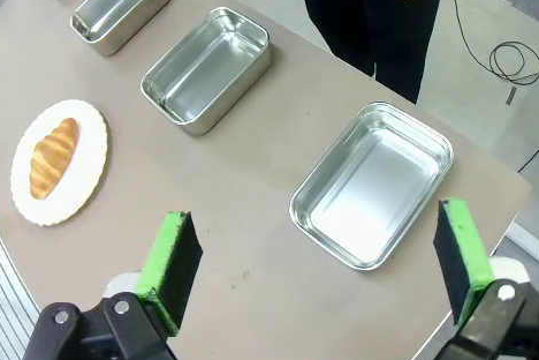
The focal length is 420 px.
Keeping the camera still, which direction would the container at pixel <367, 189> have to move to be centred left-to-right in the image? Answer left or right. Left
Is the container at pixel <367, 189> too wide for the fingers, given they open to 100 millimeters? Yes
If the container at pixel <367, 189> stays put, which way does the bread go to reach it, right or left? Right
